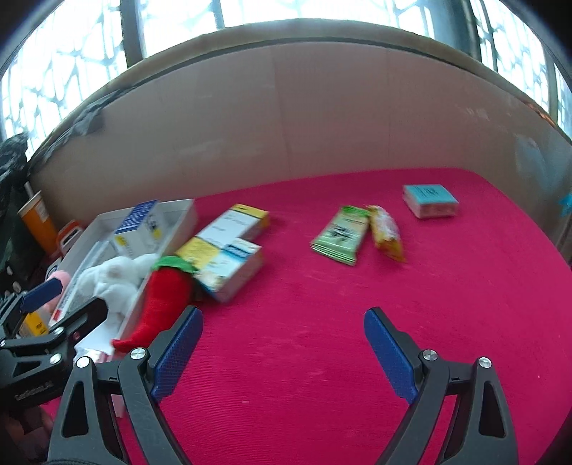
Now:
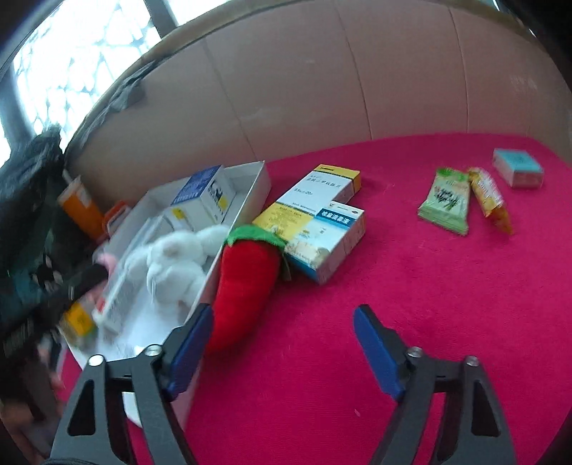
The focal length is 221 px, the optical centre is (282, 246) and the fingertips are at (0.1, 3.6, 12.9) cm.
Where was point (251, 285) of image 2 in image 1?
[168, 302]
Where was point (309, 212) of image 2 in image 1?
[218, 246]
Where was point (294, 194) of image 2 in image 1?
[210, 230]
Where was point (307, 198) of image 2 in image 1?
[219, 234]
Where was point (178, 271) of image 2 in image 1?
[118, 289]
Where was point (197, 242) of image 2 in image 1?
[133, 267]
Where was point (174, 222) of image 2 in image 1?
[118, 247]
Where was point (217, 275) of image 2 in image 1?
[145, 294]
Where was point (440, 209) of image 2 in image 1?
[331, 243]
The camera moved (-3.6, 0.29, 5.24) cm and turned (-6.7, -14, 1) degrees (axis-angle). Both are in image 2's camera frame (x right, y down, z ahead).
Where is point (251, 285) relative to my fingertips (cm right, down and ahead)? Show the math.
In image 1: (168, 302)
Lens distortion: too large to triangulate
Depth by eye ≈ 15.4 cm
Right of the camera = (x − centre x) × depth ÷ focal length = (251 − 282) × 15.4 ÷ 221 = -2.2 cm
Down from the camera = (y − centre y) × depth ÷ focal length = (285 − 246) × 15.4 ÷ 221 = 2.7 cm
From the fingertips = (right, down, depth) − fingertips = (-2.2, 2.7, 15.4) − (0.1, 3.6, 12.9) = (-2.3, -0.9, 2.5) cm
If I closed now, would that point be between the fingertips? no
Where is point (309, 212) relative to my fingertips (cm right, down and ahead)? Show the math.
In image 1: (218, 246)
Lens distortion: too large to triangulate
Depth by eye ≈ 19.9 cm
Right of the camera = (x − centre x) × depth ÷ focal length = (309 − 282) × 19.9 ÷ 221 = 2.4 cm
Down from the camera = (y − centre y) × depth ÷ focal length = (212 − 246) × 19.9 ÷ 221 = -3.1 cm
From the fingertips = (right, down, depth) − fingertips = (2.4, -3.1, 19.9) − (0.1, 3.6, 12.9) = (2.3, -6.7, 7.0) cm
If I closed now, would that point be between the fingertips? no
